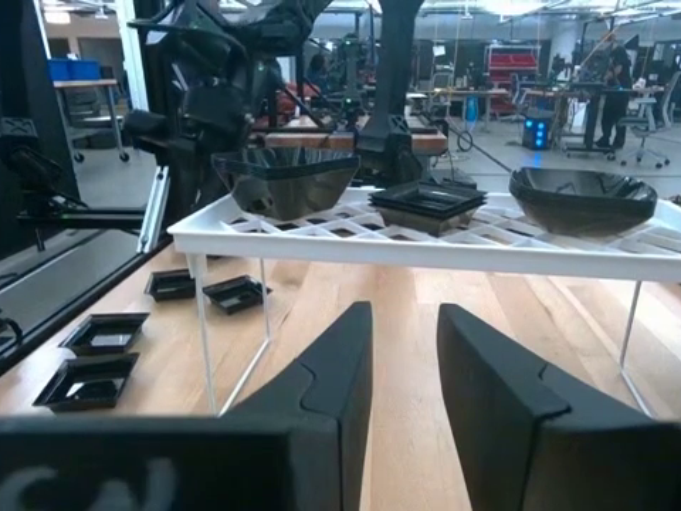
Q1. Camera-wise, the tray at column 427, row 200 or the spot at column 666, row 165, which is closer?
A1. The tray at column 427, row 200

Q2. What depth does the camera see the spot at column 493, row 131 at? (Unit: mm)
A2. 3880 millimetres

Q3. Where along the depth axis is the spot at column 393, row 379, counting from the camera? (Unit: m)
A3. 0.393 metres

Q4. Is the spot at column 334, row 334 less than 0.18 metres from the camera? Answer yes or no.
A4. Yes

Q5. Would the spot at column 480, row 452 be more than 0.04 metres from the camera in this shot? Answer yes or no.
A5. Yes

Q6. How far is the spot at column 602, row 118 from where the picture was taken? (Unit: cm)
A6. 375.7 centimetres

